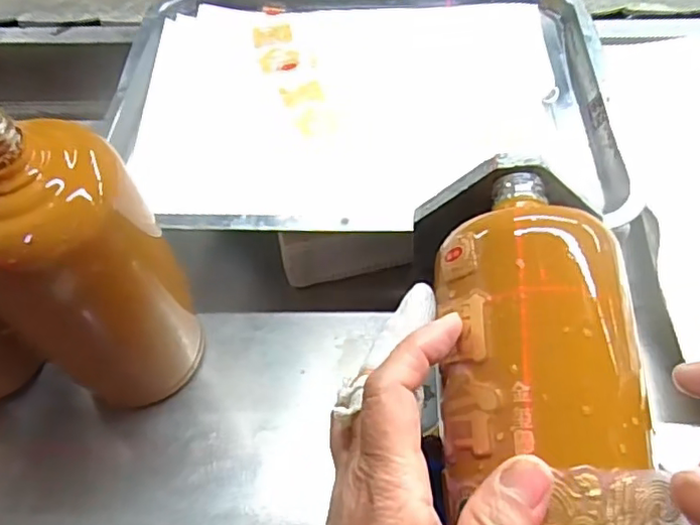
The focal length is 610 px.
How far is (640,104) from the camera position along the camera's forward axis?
496mm

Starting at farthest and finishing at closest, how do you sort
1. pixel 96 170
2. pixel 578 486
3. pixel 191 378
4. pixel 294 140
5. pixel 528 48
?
pixel 528 48
pixel 294 140
pixel 191 378
pixel 96 170
pixel 578 486

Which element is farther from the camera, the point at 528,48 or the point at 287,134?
the point at 528,48

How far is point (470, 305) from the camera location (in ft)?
0.819

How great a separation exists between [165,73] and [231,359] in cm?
22.8

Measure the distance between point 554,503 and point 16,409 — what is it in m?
0.330

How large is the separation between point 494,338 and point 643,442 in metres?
0.068

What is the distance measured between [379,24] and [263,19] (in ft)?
0.314

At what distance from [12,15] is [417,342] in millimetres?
529

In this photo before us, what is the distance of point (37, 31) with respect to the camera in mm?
536

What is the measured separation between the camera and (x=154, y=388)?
36.1 centimetres

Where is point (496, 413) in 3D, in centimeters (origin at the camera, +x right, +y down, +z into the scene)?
(5.4, 5.6, 22.9)

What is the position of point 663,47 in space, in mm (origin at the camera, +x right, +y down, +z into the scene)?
(259, -177, 503)

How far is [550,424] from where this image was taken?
0.221 m

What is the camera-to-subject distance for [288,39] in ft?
1.617

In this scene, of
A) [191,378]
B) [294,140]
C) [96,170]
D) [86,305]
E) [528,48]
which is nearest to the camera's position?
[96,170]

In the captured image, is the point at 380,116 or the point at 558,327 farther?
the point at 380,116

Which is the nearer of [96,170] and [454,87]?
[96,170]

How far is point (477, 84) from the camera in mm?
463

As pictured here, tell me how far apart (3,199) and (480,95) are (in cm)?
32.8

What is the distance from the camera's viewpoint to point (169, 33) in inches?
19.53

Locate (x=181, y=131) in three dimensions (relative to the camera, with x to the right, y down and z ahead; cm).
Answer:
(-11.6, -9.0, 42.6)

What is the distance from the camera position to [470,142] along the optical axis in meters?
0.423
